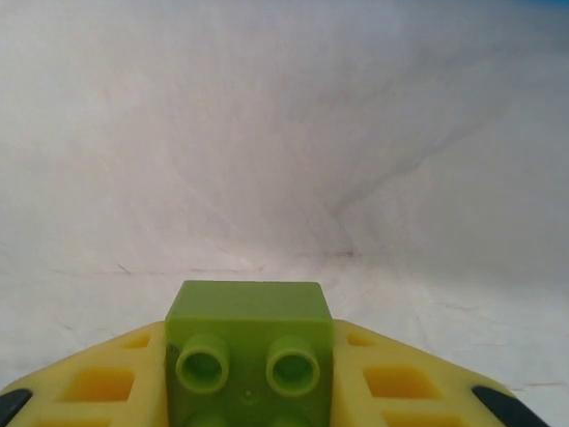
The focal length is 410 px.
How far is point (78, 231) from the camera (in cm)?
18.8
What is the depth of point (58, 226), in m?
0.190
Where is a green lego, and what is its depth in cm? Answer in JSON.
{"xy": [250, 344], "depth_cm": 7.1}
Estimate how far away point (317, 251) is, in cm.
16.3
